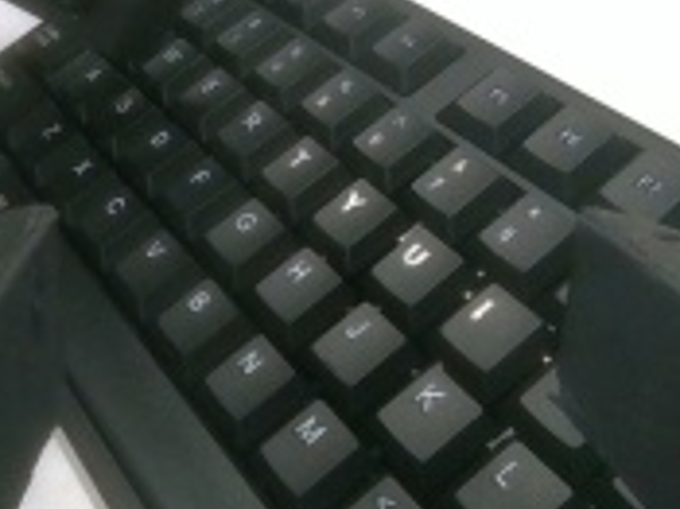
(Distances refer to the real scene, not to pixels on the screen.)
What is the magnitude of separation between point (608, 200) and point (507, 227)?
1.9 cm

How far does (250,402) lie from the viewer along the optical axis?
0.16m

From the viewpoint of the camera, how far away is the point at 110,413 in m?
0.17

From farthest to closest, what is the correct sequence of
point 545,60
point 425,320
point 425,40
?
point 545,60 → point 425,40 → point 425,320

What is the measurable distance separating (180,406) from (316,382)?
0.03 metres

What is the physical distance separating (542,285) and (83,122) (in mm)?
125

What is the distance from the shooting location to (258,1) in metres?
0.23

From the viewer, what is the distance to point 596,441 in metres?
0.10

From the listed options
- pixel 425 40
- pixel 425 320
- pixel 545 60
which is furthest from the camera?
pixel 545 60

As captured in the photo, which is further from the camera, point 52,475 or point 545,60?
point 545,60

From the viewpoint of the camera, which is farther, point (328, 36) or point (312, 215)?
point (328, 36)

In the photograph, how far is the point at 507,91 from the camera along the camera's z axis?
0.19 m

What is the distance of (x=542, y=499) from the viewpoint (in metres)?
0.14

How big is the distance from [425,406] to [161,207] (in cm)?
8.1

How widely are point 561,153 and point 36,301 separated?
0.384 ft

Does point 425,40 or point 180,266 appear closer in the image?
point 180,266

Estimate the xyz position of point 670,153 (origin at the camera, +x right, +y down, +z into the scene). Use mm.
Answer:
(63, -20, 170)

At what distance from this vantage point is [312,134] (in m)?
0.20

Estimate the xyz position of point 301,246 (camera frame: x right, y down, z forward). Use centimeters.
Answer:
(-0.9, -0.2, 17.8)

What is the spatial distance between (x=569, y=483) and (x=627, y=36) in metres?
0.13

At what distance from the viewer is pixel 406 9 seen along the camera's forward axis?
0.21 meters

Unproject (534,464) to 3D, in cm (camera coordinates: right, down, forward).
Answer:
(3.0, 3.3, 14.0)

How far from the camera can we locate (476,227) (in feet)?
0.56
